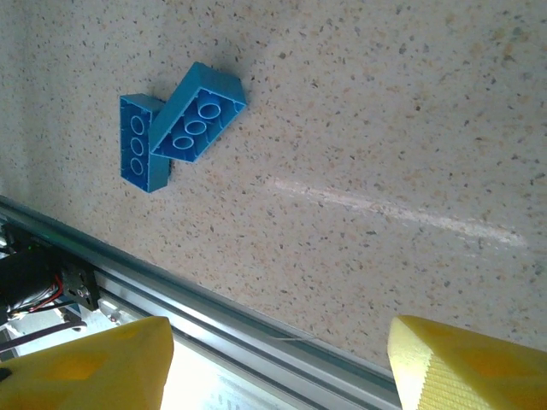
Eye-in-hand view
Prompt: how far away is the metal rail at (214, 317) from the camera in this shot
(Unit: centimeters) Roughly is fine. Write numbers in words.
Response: Thirty-one centimetres.

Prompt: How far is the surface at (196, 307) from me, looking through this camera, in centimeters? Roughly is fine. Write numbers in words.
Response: Thirty-one centimetres.

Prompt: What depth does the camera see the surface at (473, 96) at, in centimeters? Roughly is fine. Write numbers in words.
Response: Fourteen centimetres.

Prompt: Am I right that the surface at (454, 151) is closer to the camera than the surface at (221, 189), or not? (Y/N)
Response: Y.

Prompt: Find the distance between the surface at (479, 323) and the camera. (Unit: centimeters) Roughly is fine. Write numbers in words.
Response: Eighteen centimetres.

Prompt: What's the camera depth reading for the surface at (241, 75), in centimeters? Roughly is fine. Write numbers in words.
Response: Twenty centimetres.

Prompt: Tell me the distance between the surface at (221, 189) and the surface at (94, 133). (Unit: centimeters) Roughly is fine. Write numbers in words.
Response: Fourteen centimetres.

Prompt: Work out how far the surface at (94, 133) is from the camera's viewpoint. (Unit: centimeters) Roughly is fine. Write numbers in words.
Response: Thirty centimetres.

